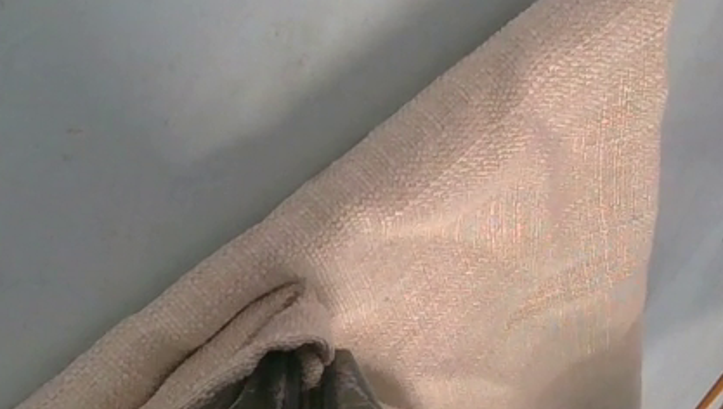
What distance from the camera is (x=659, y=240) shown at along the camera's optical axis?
0.29 metres

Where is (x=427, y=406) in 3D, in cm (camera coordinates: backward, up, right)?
(-19.9, -5.5, 1.8)

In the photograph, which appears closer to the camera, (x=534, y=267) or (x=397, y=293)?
(x=397, y=293)

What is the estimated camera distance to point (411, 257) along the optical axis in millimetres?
152

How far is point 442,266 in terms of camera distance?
0.16 meters

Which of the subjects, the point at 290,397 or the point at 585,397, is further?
the point at 585,397

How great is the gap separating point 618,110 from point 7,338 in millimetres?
126

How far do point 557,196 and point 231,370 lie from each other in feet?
0.29

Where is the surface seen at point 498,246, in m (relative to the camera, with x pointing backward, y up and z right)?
(-0.172, -0.010, 0.031)

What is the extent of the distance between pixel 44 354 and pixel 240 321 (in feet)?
0.11

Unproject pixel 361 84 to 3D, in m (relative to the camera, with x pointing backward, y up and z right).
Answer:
(-0.136, 0.021, 0.000)

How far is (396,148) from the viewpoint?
13.7cm

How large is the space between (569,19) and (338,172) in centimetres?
5.1

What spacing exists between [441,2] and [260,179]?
4.7cm

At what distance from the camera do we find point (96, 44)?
0.324ft

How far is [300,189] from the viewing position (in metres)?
0.14

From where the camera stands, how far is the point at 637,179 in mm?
184

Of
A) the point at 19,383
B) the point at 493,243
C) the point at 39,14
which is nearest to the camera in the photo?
the point at 39,14

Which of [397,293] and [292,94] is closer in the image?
[292,94]

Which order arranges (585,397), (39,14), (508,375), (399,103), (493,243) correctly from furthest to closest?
1. (585,397)
2. (508,375)
3. (493,243)
4. (399,103)
5. (39,14)

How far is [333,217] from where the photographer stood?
13.3 cm

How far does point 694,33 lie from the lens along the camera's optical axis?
0.22 metres

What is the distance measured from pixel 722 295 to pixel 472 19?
0.31 metres
